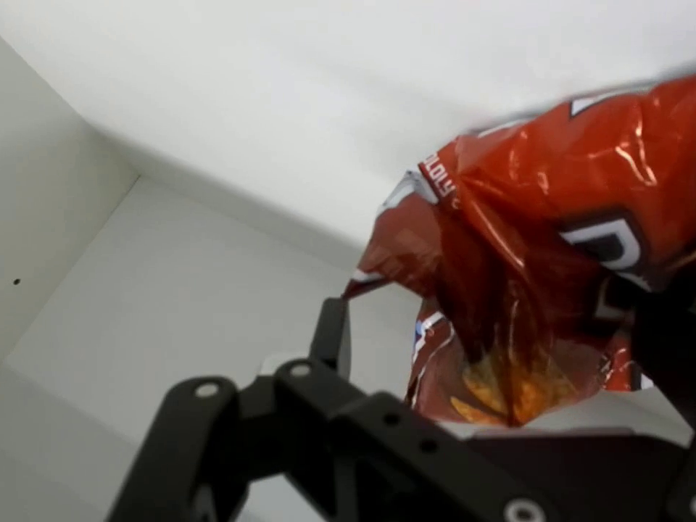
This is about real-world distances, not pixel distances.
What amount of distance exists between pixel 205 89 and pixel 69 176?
21.9 cm

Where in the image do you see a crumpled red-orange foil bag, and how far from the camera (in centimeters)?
[576, 196], 12.8 centimeters

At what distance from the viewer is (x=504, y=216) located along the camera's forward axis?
0.142m

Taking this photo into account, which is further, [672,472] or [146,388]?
[146,388]

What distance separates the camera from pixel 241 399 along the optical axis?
116 millimetres

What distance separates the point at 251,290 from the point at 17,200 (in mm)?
173

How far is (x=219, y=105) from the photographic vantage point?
0.886 feet

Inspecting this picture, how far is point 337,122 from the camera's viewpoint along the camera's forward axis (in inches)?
8.71

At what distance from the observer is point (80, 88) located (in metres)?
0.355

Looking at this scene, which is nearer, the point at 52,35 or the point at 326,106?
the point at 326,106

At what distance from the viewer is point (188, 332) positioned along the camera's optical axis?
1.411ft

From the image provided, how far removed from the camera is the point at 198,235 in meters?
0.458

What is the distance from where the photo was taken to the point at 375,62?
0.172 meters

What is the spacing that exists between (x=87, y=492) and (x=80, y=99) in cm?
27.8

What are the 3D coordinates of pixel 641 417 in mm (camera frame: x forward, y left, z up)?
(361, -208, -111)

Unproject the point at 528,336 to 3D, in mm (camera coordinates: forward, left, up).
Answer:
(145, -51, -21)

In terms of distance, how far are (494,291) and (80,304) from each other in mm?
402

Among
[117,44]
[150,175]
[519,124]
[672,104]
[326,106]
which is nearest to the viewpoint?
[672,104]
